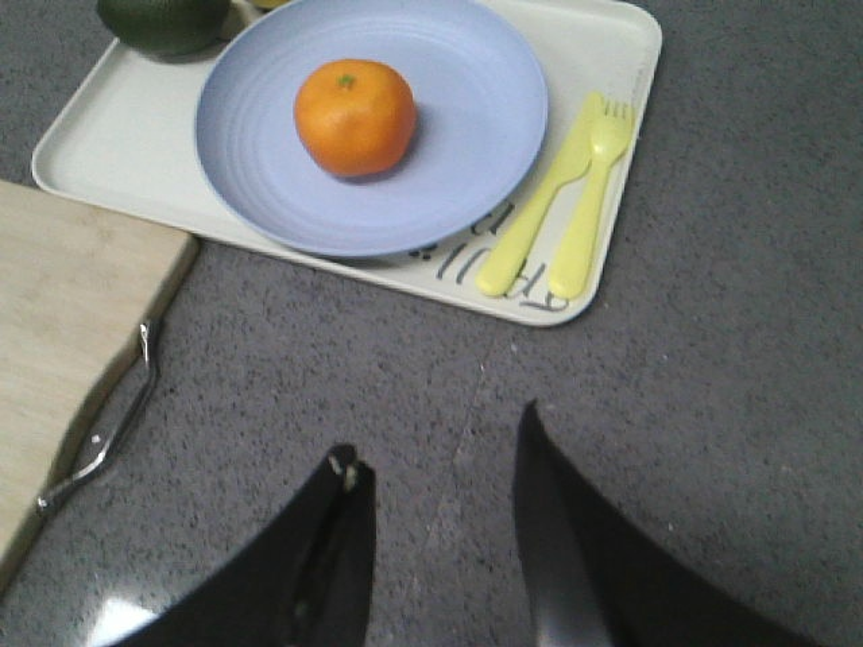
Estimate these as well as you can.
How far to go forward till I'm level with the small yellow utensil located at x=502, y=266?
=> 0.279m.
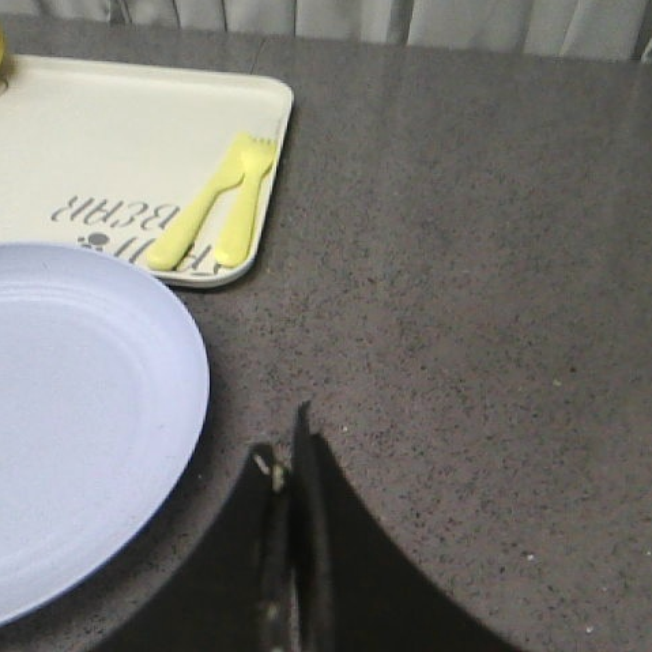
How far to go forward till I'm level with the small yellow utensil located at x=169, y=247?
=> 0.316m.
